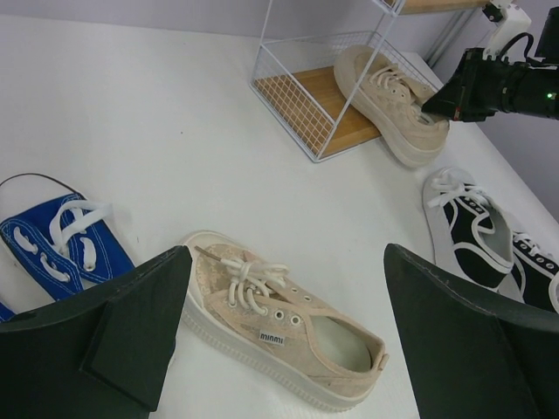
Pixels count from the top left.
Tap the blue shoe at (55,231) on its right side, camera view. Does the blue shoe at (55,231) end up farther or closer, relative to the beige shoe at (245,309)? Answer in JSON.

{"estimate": "farther"}

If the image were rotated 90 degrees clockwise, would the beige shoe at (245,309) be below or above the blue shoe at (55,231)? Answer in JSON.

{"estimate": "below"}

